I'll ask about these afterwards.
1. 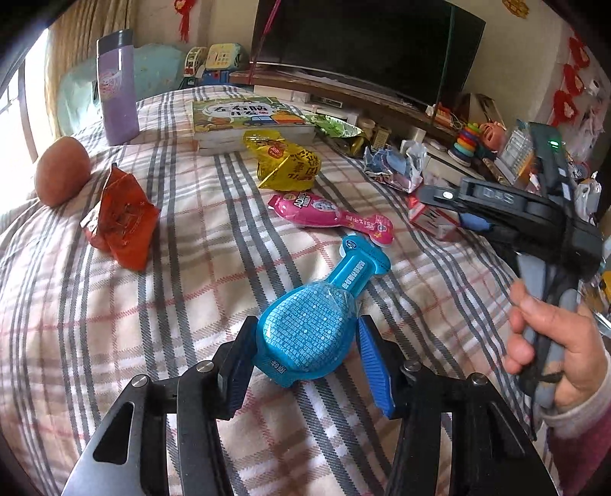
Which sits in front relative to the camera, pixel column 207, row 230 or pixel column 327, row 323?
Pixel column 327, row 323

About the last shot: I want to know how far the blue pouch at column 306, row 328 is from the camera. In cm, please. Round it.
11cm

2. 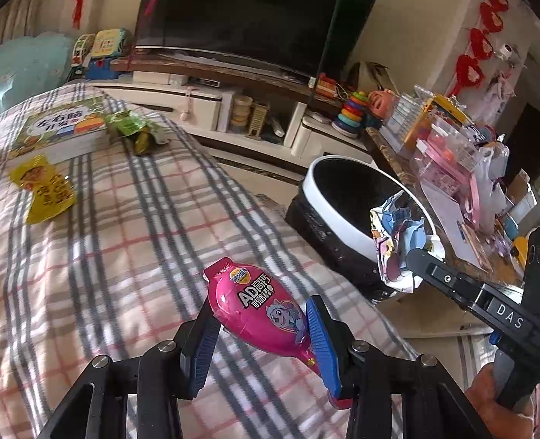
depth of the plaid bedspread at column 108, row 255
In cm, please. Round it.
16cm

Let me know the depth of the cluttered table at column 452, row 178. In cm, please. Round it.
57cm

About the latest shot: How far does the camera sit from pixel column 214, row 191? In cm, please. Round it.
25cm

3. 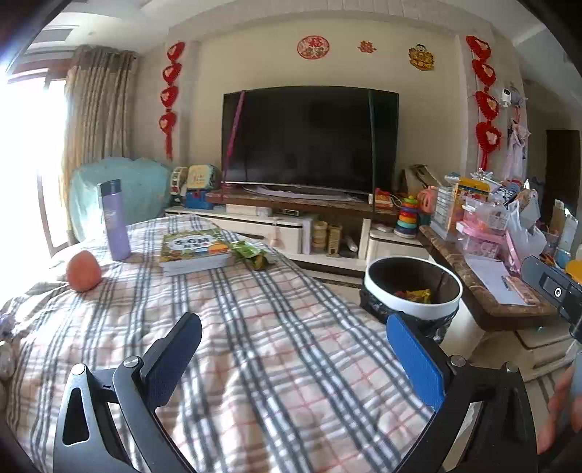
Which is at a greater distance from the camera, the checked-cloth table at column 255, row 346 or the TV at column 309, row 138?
The TV

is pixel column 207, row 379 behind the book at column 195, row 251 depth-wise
No

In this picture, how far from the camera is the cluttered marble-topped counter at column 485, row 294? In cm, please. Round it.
41cm

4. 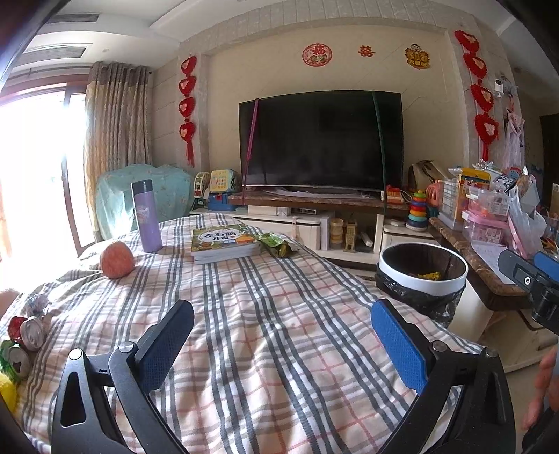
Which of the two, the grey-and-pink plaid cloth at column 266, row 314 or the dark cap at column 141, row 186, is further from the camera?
The dark cap

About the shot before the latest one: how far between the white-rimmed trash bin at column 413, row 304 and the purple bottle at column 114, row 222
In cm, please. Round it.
65cm

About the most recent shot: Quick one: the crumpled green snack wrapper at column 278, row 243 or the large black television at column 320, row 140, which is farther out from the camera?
The large black television

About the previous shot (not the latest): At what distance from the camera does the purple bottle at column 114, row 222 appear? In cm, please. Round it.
43cm

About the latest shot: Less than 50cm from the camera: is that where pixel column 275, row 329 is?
Yes

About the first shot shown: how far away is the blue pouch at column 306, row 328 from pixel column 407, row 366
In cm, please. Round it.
5cm

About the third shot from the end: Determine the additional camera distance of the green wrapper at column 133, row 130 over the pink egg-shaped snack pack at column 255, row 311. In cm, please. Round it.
15cm

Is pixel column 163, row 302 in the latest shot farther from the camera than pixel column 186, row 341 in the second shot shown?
Yes

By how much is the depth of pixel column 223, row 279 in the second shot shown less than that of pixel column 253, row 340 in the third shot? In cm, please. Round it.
16cm

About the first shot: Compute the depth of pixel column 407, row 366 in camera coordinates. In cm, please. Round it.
7cm

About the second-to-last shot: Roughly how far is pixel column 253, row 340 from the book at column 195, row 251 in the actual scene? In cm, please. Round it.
27cm

